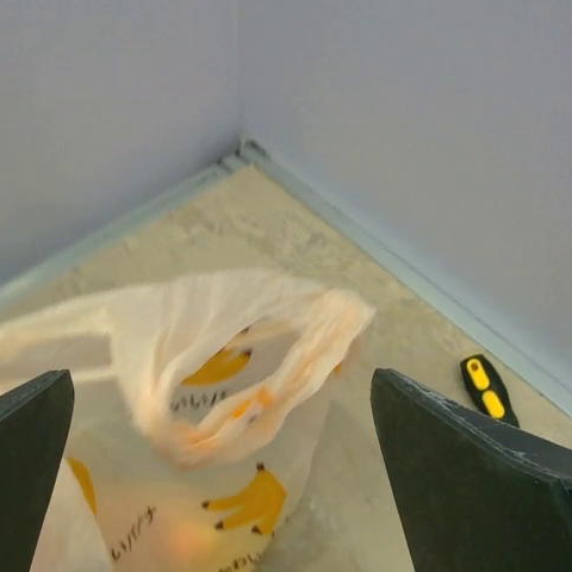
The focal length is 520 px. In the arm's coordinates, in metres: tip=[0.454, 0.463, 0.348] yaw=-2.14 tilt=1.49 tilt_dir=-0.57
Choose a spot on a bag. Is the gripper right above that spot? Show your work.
Bag: pixel (200, 356)
Going straight down, the gripper lands: below the picture
Gap right in the picture ≈ -0.015 m
Gap up in the picture ≈ 0.063 m
Picture right, in the arm's axes = (cos(yaw), sin(yaw)) = (cos(-2.14), sin(-2.14)) = (-0.539, -0.842)
Picture up, in the arm's axes = (-sin(yaw), cos(yaw)) = (0.842, -0.539)
Move = gap right × picture right + gap up × picture up = -0.015 × (-0.539, -0.842) + 0.063 × (0.842, -0.539) = (0.061, -0.021) m
Goal = tip + move = (0.454, 0.463) + (0.061, -0.021) = (0.515, 0.442) m
Distance to move = √(0.061² + (-0.021)²) = 0.065 m
Lined up (within 0.02 m)? 0.065 ≥ 0.02, so no
